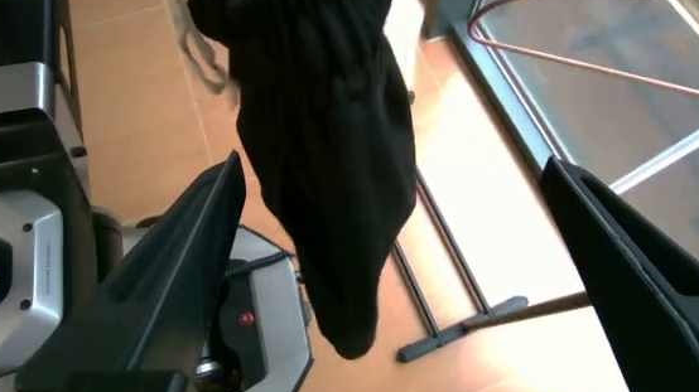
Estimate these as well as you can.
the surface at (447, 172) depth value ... 52.4 inches
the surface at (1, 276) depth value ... 12.3 inches
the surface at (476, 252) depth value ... 49.0 inches
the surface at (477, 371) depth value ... 44.5 inches
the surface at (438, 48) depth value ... 59.1 inches
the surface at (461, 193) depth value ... 51.5 inches
